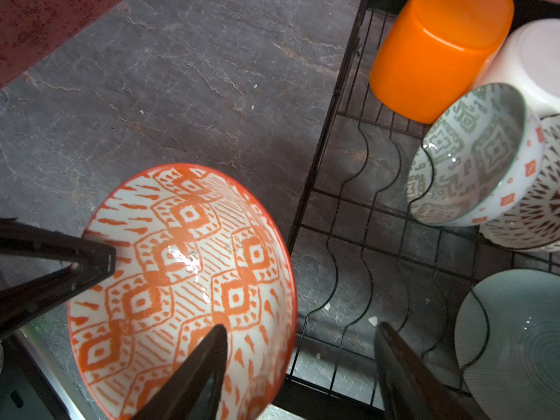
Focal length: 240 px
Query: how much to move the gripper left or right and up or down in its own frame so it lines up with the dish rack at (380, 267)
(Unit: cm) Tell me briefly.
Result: It's 8.9 centimetres to the right and 8.1 centimetres down.
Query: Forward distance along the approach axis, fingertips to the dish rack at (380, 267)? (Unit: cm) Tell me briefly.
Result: Still 13.2 centimetres.
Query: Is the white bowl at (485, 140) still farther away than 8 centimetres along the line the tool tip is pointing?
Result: Yes.
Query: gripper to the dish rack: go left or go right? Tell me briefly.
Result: Hmm, right.
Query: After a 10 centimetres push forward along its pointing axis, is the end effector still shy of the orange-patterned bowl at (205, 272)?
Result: No.
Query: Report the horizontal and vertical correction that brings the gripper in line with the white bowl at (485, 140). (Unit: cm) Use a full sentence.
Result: The offset is 18.1 centimetres to the right and 3.6 centimetres up.
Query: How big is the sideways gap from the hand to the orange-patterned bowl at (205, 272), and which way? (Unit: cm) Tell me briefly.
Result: Approximately 5.8 centimetres to the left.
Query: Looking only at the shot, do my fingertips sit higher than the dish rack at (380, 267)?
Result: No.
